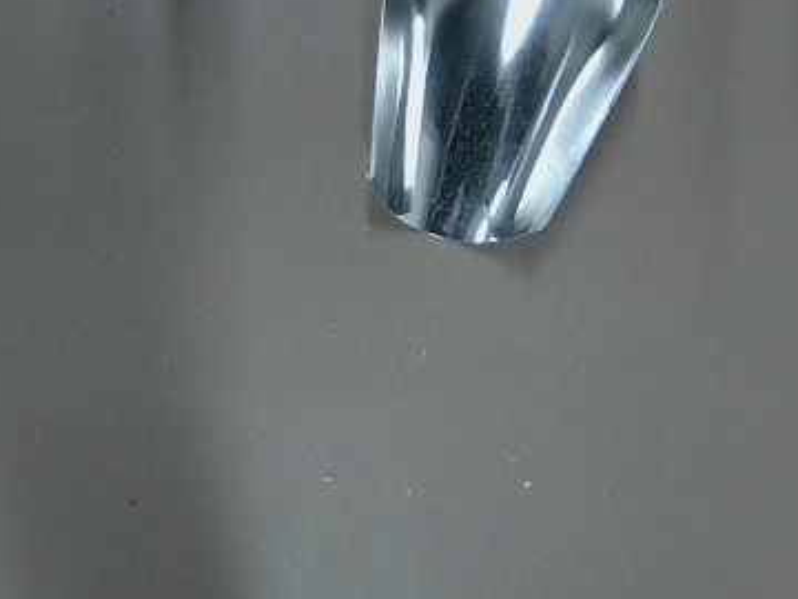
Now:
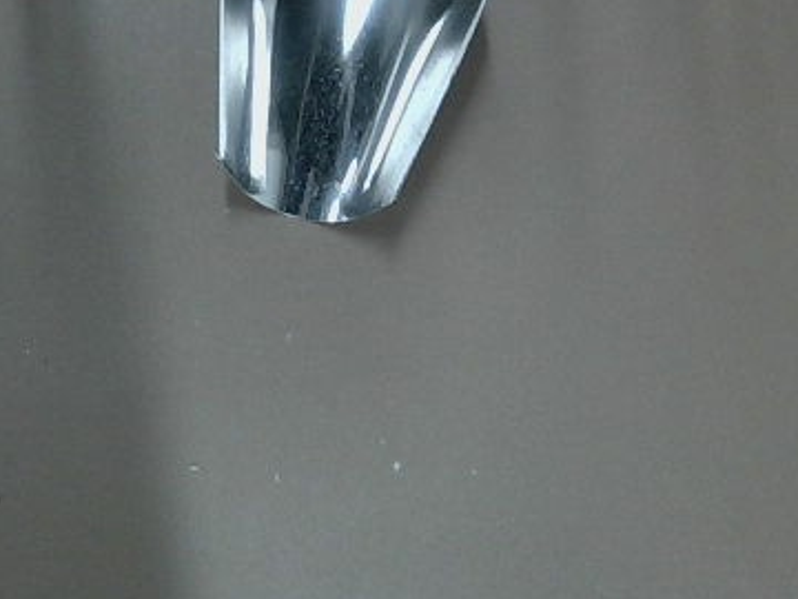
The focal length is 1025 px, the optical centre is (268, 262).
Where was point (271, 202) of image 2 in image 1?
[415, 222]
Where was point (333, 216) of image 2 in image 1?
[480, 237]
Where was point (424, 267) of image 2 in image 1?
[563, 290]
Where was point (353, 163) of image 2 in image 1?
[503, 185]
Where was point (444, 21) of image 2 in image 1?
[604, 49]
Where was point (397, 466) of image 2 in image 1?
[528, 485]
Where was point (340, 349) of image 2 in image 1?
[475, 368]
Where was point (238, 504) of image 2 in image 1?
[369, 516]
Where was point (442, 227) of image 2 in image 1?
[582, 250]
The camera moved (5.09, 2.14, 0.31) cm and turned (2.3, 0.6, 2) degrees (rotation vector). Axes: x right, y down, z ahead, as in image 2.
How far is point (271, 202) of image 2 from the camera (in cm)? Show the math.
Same point in image 1: (415, 222)
Lens distortion: small
Corrected for the turn = (415, 222) rotated by (-2.3, -0.6, -2) degrees = (403, 258)
Disparity in x = 403 - 271 = 132 px
Pixels from centre = 403 - 268 = 135 px
Depth = (focal length * move right - pixels from centre * move ahead) / disparity = (1025 * 5.09 - 135 * 0.31) / 132 = (5217.25 - 41.85) / 132 = 5175.4 / 132 = 39.2 cm
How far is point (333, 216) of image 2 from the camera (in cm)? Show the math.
Same point in image 1: (480, 237)
Lens distortion: small
Corrected for the turn = (480, 237) rotated by (-2.3, -0.6, -2) degrees = (468, 271)
Disparity in x = 468 - 333 = 135 px
Pixels from centre = 468 - 268 = 200 px
Depth = (focal length * move right - pixels from centre * move ahead) / disparity = (1025 * 5.09 - 200 * 0.31) / 135 = (5217.25 - 62) / 135 = 5155.25 / 135 = 38.2 cm
